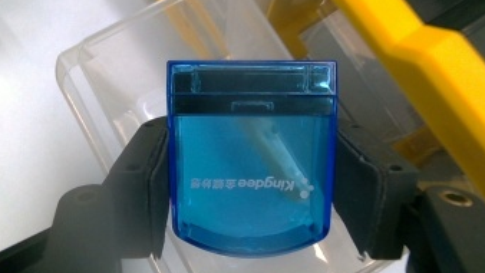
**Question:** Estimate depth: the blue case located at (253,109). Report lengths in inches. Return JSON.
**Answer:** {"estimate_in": 3.2}

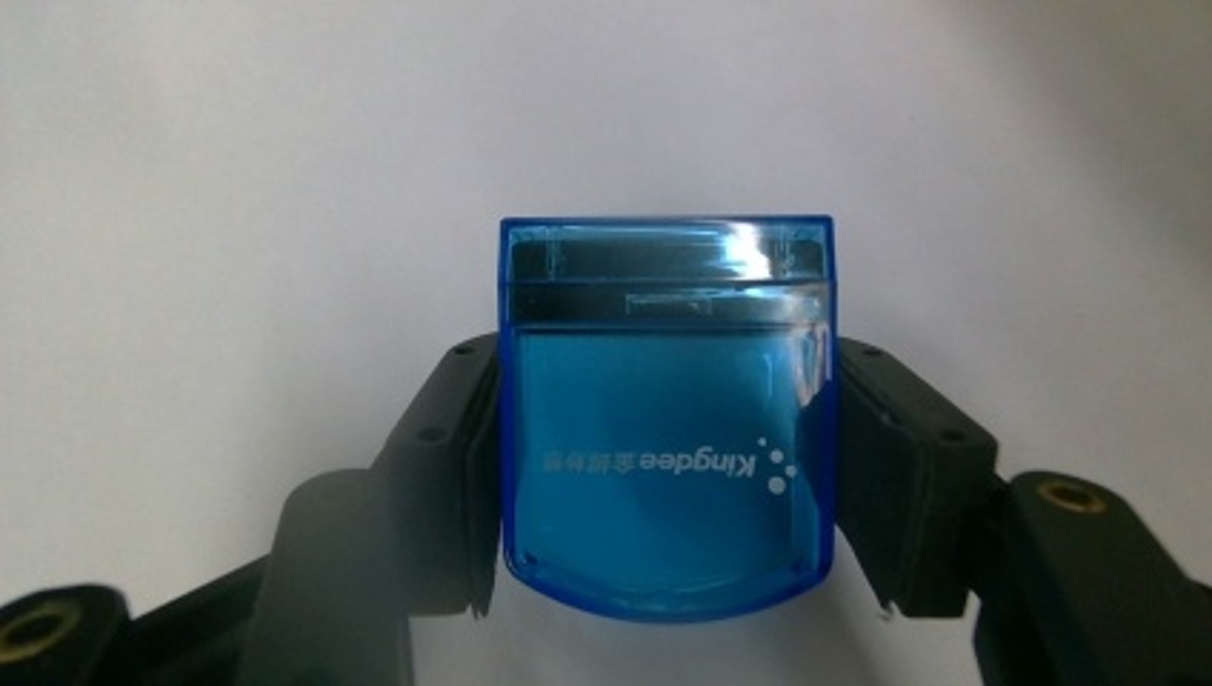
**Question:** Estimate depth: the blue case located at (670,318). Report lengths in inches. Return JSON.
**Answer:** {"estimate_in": 3.3}

